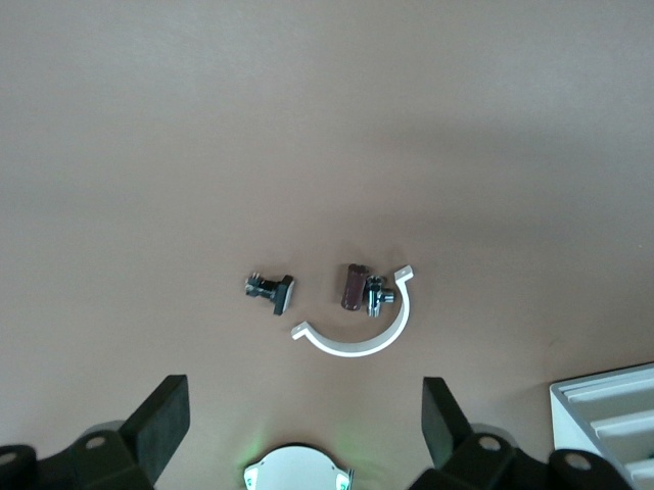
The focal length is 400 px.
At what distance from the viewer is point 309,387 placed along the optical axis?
645 mm

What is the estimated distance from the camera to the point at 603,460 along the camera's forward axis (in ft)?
0.323

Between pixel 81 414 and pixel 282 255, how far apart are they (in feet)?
1.515

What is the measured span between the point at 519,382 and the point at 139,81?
0.703m

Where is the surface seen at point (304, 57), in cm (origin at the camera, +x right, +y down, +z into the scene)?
(-3.1, -22.4, 45.9)

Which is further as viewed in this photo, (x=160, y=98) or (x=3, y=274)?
(x=3, y=274)

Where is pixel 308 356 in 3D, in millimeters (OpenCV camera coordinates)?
(-35, 169, 622)

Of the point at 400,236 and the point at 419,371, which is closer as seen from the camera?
the point at 400,236

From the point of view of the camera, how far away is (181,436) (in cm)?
14.4

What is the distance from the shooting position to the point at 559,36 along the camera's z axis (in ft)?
1.481

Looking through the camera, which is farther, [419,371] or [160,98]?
[419,371]

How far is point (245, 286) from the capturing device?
1.885 ft

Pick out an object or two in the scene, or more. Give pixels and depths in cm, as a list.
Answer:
- white curved clip [355, 349]: 60.0 cm

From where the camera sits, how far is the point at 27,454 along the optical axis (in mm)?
97

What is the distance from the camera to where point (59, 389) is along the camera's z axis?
646 millimetres

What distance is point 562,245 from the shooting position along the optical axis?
55.1 centimetres

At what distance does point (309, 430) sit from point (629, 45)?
2.318 ft

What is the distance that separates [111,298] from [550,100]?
2.136ft
